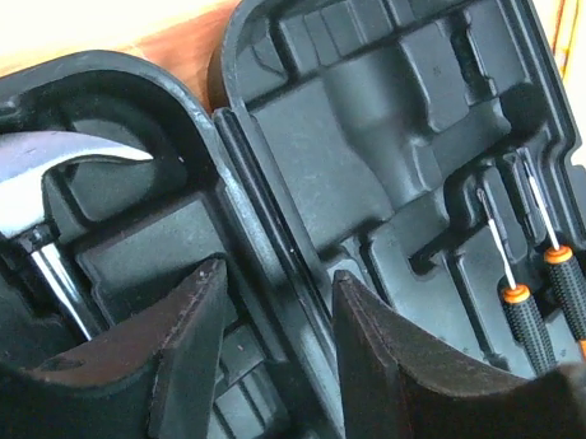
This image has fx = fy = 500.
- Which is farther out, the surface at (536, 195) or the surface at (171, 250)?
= surface at (536, 195)
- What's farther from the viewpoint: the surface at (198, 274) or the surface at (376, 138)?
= surface at (376, 138)
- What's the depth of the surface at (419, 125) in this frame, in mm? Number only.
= 196
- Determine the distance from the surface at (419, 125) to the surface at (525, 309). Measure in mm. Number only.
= 92
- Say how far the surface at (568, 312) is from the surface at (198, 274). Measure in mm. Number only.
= 183
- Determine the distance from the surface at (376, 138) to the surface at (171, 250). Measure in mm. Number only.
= 90
